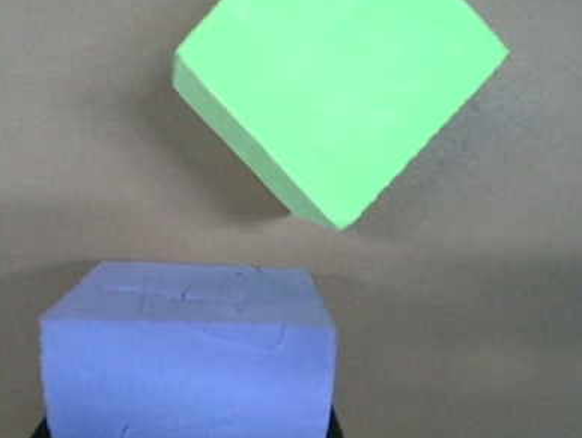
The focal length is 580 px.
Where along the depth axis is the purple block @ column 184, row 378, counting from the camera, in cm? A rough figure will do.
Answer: Roughly 12 centimeters from the viewpoint.
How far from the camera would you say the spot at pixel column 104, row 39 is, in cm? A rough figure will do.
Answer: Around 18 centimeters.
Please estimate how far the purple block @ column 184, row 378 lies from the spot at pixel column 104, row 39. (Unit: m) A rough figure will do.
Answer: That's roughly 0.12 meters.
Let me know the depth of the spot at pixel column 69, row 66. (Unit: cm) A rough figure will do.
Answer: I'd estimate 18 centimeters.
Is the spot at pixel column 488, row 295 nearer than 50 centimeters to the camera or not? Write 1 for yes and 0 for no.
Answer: 1
